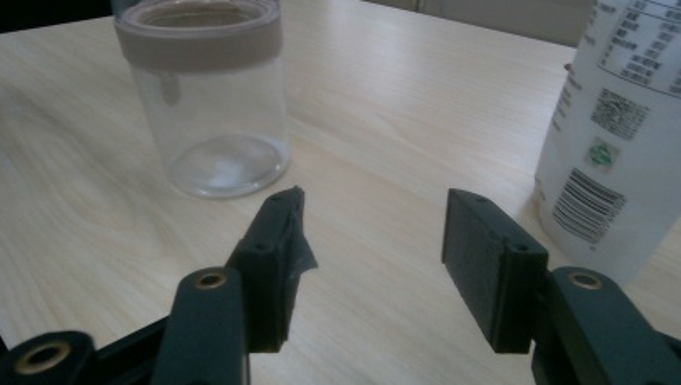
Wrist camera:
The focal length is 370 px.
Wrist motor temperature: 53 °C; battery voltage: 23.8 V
- Is it the surface at (10, 142) or the point @ (616, 142) that's closer to the camera? Use a full sentence.
- Between the point @ (616, 142) and the surface at (10, 142), the nearer to the camera turns out to be the point @ (616, 142).
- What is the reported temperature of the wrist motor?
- It is 53 °C.
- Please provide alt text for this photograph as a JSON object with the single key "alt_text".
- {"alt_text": "A black two-fingered gripper above a light wood-grain tabletop, with a clear container on the left and a white printed container on the right."}
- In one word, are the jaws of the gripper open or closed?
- Open
- Please tell me the depth of the jar @ (209, 98) as seen from the camera. Use a full sentence.
- The jar @ (209, 98) is at a depth of 17.2 centimeters.
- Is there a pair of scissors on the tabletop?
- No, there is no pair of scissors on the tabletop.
